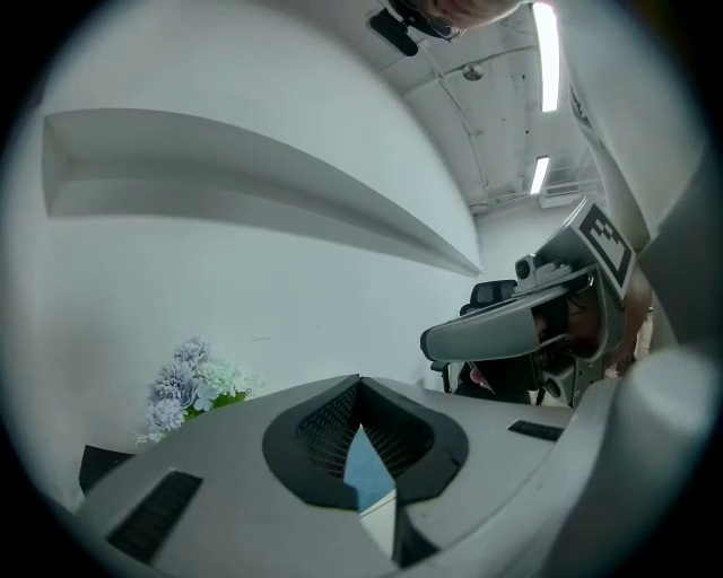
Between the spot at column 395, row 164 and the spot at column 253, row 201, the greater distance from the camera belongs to the spot at column 395, row 164.
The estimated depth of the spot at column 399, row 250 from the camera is 89 cm.
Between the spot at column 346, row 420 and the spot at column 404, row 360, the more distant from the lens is the spot at column 404, row 360.
